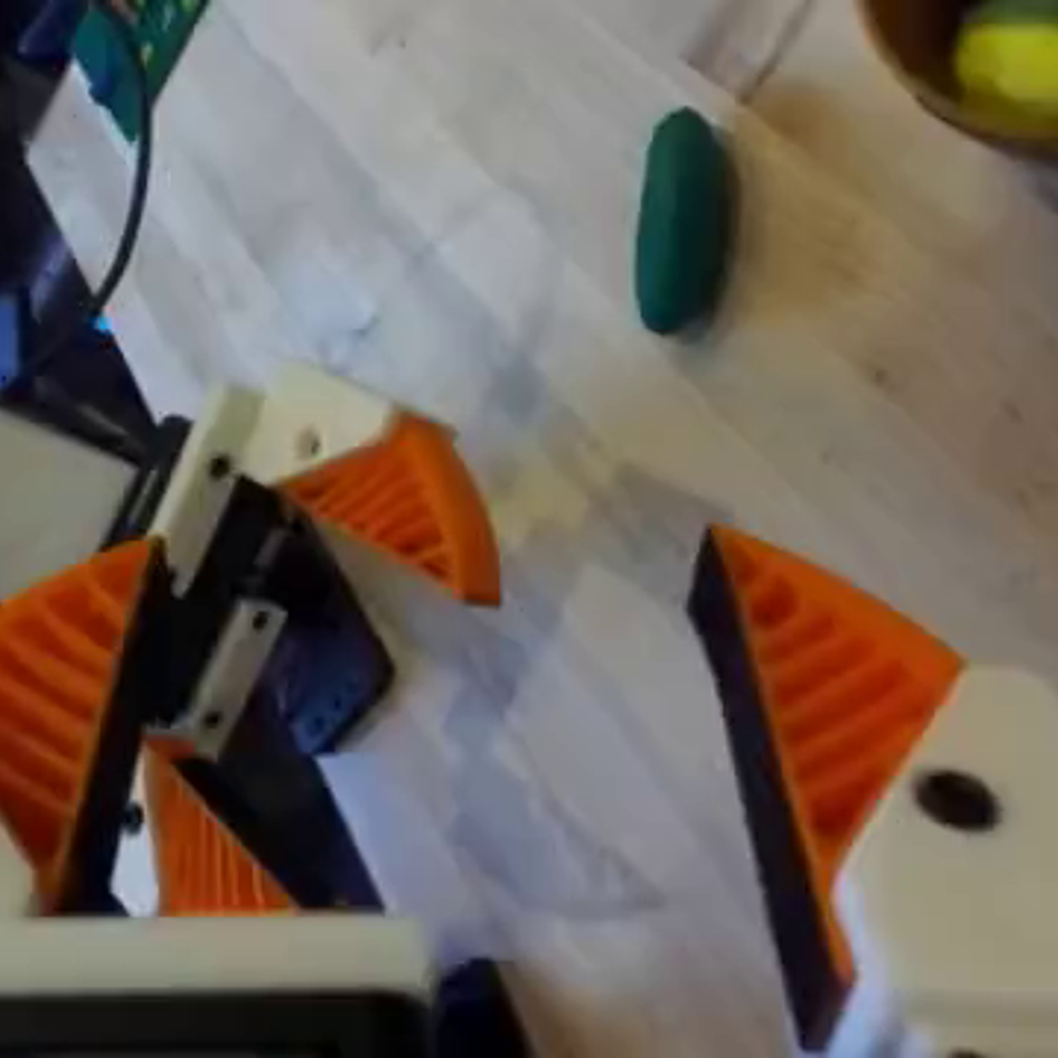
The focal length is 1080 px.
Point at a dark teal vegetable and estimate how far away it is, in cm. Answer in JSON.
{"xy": [683, 216], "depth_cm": 40.9}
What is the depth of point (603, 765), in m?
0.436
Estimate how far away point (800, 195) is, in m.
0.409
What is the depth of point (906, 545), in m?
0.367
